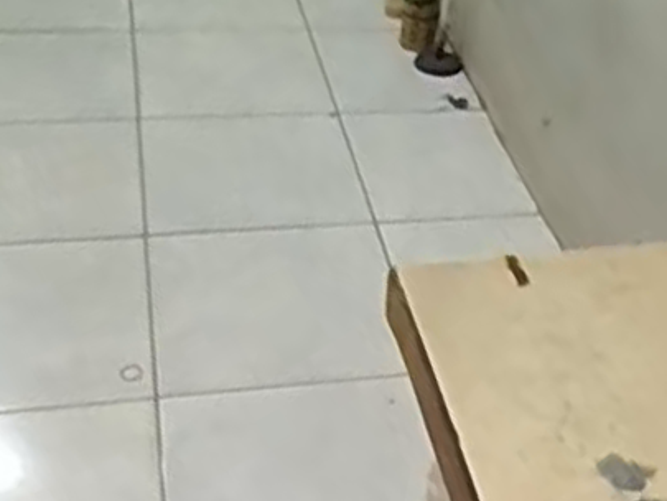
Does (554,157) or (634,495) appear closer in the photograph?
(634,495)

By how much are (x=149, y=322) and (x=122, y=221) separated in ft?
1.91

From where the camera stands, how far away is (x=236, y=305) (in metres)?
1.68

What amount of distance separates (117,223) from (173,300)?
1.531 feet

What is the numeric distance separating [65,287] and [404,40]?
1132 mm

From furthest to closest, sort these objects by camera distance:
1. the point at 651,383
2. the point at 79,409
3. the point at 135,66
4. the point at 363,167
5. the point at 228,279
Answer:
the point at 135,66
the point at 363,167
the point at 228,279
the point at 79,409
the point at 651,383

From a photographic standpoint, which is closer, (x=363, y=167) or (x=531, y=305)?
(x=531, y=305)

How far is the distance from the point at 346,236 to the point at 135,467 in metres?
0.56

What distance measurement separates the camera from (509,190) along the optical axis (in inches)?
84.92

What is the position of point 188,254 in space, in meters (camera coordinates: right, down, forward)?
(-0.230, 0.007, 1.772)

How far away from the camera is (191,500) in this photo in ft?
4.56

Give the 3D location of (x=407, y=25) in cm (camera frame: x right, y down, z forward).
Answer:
(17.7, -53.6, 261.4)

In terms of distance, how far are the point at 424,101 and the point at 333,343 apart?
0.88 metres

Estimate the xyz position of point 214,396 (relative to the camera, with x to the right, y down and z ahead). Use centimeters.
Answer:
(-16.6, 20.5, 155.6)

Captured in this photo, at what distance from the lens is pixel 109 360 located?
151.0 centimetres

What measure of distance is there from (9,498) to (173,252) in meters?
0.55

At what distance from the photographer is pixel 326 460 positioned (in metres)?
1.46

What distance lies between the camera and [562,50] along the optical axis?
6.536 feet

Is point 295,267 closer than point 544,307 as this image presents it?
No

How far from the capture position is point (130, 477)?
1.40 m

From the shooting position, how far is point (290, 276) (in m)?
1.72

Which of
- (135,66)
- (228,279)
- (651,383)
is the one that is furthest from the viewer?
(135,66)

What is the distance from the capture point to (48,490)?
4.441 feet
